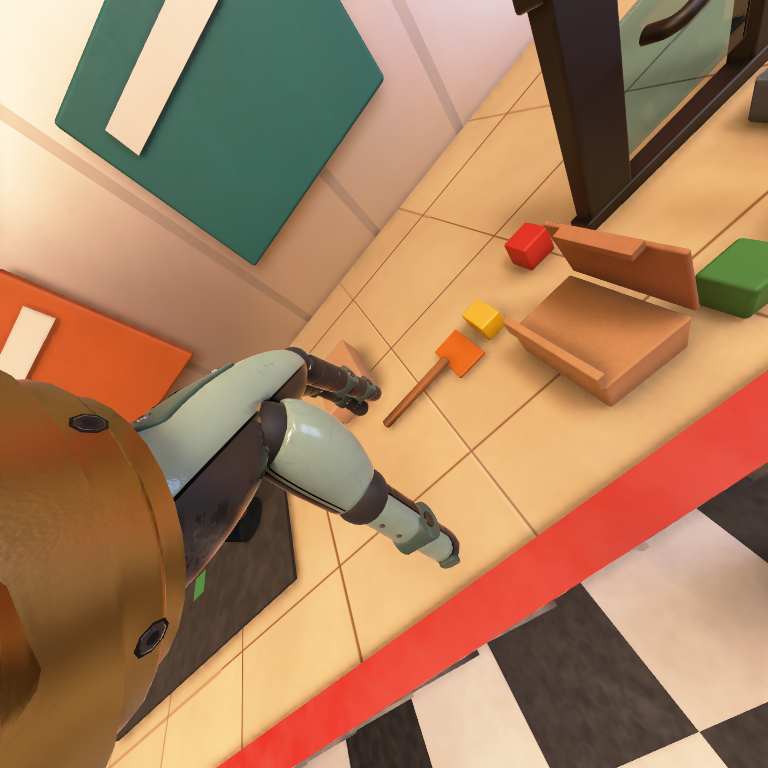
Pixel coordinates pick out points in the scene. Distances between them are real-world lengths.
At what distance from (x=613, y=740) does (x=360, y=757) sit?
3.553ft

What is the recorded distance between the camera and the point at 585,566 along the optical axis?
0.277 metres

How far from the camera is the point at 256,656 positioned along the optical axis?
1.767 feet

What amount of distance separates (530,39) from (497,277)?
897 mm

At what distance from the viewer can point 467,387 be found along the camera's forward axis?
0.470 m

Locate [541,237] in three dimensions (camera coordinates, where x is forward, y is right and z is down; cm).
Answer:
(44.3, 25.4, -23.6)

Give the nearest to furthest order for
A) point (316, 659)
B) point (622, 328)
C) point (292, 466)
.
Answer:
point (292, 466), point (622, 328), point (316, 659)

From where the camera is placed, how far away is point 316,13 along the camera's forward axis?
619mm

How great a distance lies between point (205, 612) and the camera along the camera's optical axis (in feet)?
2.281

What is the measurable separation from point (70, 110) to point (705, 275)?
1129 millimetres

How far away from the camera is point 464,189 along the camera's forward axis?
28.40 inches

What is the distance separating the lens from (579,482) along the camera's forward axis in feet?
1.047

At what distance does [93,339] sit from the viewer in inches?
32.41

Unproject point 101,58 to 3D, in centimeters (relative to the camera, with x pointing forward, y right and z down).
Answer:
(55.3, -57.0, -65.6)

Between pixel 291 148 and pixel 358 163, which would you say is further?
pixel 358 163

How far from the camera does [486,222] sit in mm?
611

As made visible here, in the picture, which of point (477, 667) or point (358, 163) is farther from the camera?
point (477, 667)

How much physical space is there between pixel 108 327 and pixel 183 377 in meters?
0.263

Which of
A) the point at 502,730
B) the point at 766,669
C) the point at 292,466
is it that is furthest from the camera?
the point at 502,730

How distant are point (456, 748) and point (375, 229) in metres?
1.945

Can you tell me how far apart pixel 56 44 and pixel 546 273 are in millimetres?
1053

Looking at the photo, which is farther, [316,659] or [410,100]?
[410,100]

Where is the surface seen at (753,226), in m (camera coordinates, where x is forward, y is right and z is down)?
(0.309, 0.417, -0.178)
